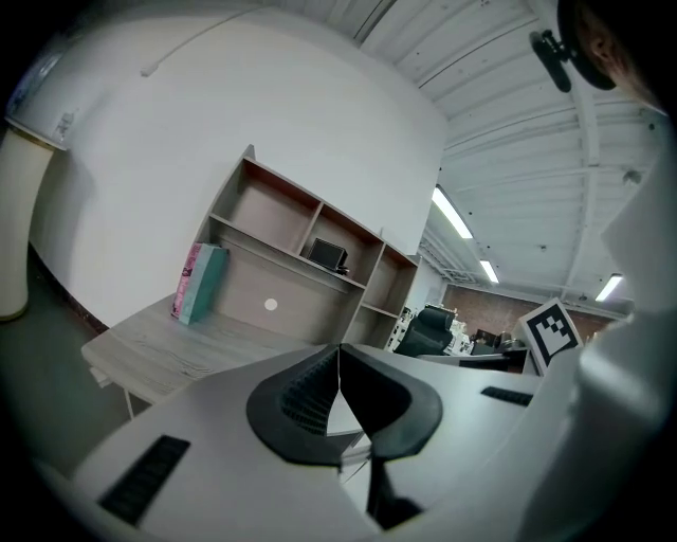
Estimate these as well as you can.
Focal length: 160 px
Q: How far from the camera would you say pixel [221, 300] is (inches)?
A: Somewhere near 21 in.
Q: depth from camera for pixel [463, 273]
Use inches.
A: Looks like 160 in.
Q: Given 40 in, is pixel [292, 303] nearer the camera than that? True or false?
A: True
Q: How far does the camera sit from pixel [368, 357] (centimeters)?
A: Depth: 8 cm.
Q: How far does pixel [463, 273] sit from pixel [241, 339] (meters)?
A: Roughly 5.45 m in a straight line.
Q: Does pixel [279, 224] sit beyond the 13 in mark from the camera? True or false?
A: True
